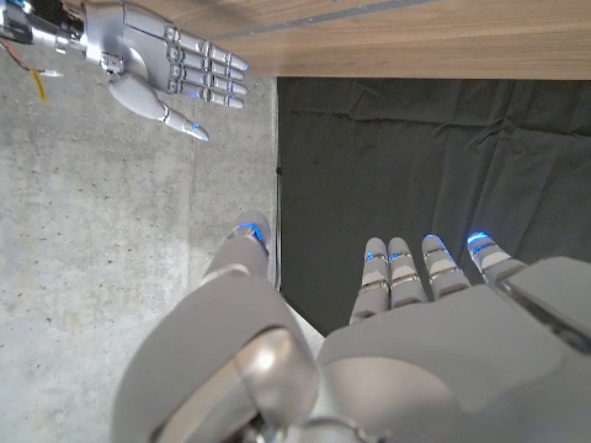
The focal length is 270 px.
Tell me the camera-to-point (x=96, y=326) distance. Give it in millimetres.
922
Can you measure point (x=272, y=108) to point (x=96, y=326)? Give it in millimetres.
893
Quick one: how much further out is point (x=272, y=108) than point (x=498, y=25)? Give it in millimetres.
802
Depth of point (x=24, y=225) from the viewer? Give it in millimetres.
758
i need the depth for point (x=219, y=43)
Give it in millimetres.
709
